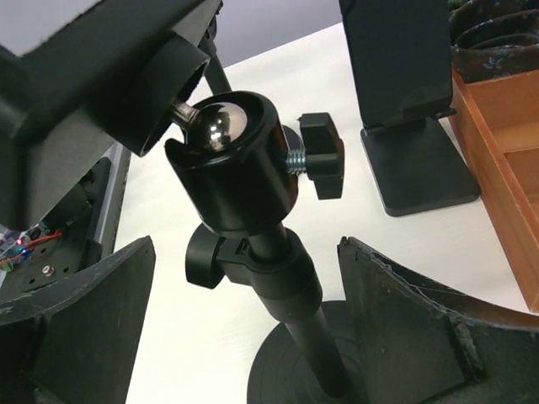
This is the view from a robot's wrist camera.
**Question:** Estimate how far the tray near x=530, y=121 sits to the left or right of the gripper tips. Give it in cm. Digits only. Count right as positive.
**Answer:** +23.7

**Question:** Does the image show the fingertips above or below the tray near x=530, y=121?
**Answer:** below

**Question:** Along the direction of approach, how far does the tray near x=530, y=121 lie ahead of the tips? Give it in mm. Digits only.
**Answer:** 163

